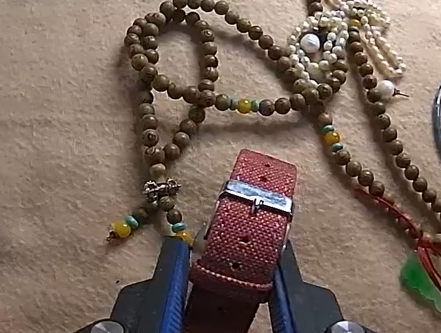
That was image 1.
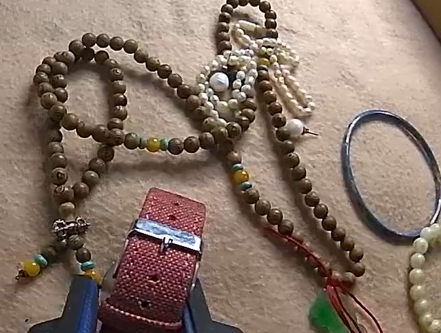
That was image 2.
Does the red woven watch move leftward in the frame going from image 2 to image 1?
No
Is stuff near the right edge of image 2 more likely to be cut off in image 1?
Yes
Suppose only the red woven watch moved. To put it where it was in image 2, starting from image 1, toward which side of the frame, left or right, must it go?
Left
